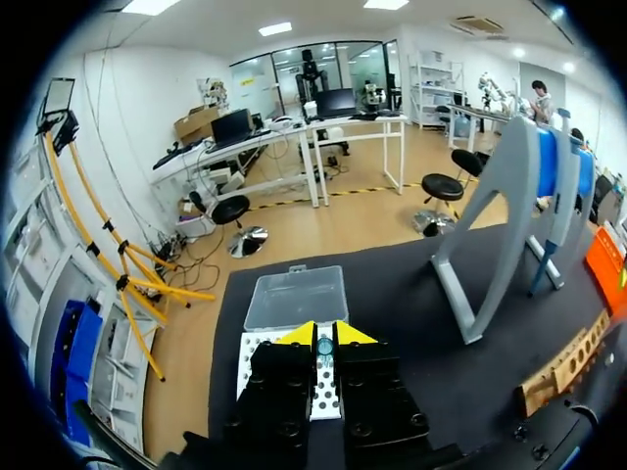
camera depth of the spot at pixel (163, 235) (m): 1.77
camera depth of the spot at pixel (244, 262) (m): 1.52
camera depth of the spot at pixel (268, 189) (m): 2.32
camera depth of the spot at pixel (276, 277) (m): 0.32
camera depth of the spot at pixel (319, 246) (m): 1.51
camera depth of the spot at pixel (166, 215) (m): 1.86
